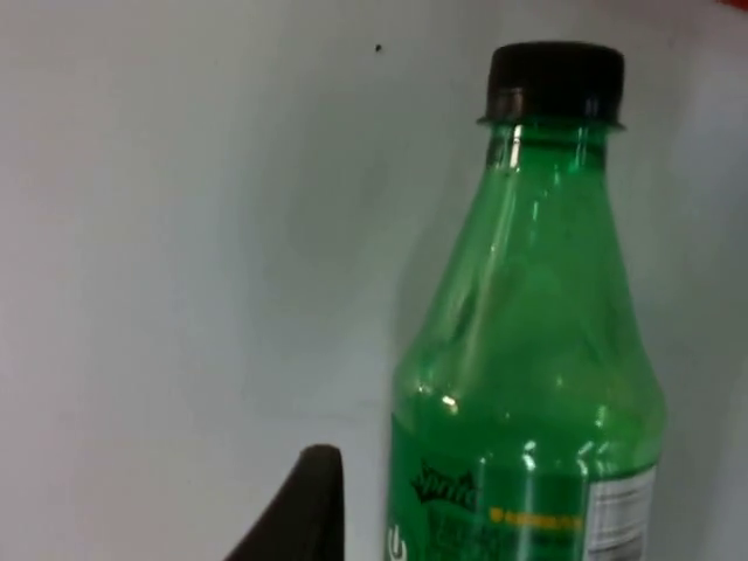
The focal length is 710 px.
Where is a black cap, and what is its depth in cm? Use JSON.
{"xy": [552, 82], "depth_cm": 15.5}
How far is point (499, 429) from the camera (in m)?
0.15
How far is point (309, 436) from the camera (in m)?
0.21
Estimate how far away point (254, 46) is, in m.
0.20
